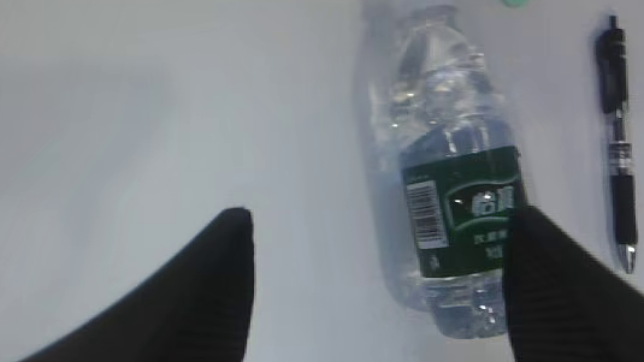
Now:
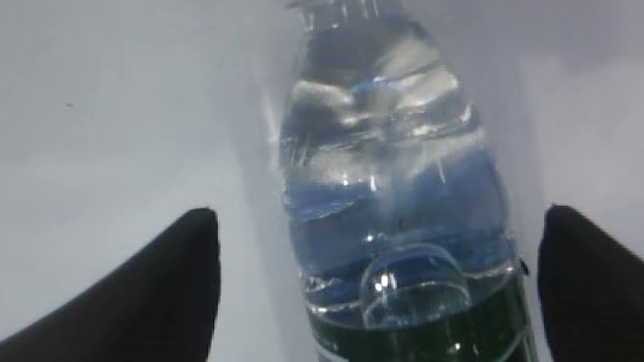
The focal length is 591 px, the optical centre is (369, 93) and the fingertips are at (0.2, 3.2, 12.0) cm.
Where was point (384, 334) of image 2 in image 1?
[451, 160]
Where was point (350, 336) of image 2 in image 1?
[434, 164]
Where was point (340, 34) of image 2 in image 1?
[421, 31]
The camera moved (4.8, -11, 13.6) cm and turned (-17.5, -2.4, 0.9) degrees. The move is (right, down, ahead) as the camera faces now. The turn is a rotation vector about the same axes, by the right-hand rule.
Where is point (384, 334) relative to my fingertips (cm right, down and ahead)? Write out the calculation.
Same point in image 1: (451, 160)
Lens distortion: small
With the camera's turn undone = (451, 160) rotated by (17.5, 2.4, -0.9) degrees = (477, -24)
Shift in y = -24 - 334 = -358 px
Pixels from centre = -24 - 93 = -117 px
Depth = (focal length · move down - pixels from centre · move ahead) / shift = (591 · (-11) - (-117) · 13.6) / (-358) = (-6501 - (-1591.2)) / (-358) = -4909.8 / (-358) = 13.7 cm
Right of the camera = (x - centre x) · depth / focal length = (384 - 369) · 13.7 / 591 = 0.3 cm
Down from the camera = (y - centre y) · depth / focal length = (334 - 93) · 13.7 / 591 = 5.6 cm
From the fingertips = (right, down, depth) - fingertips = (0.3, 5.6, 13.7) - (0.2, 3.2, 12.0) = (0.1, 2.4, 1.7) cm
Between the fingers? no
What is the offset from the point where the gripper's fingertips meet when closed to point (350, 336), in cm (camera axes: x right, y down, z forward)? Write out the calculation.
Same point in image 1: (434, 164)
Lens distortion: small
With the camera's turn undone = (434, 164) rotated by (17.5, 2.4, -0.9) degrees = (460, -20)
Shift in y = -20 - 336 = -356 px
Pixels from centre = -20 - 93 = -113 px
Depth = (focal length · move down - pixels from centre · move ahead) / shift = (591 · (-11) - (-113) · 13.6) / (-356) = (-6501 - (-1536.8)) / (-356) = -4964.2 / (-356) = 13.9 cm
Right of the camera = (x - centre x) · depth / focal length = (350 - 369) · 13.9 / 591 = -0.4 cm
Down from the camera = (y - centre y) · depth / focal length = (336 - 93) · 13.9 / 591 = 5.7 cm
From the fingertips = (right, down, depth) - fingertips = (-0.4, 5.7, 13.9) - (0.2, 3.2, 12.0) = (-0.6, 2.5, 1.9) cm
Between the fingers? no
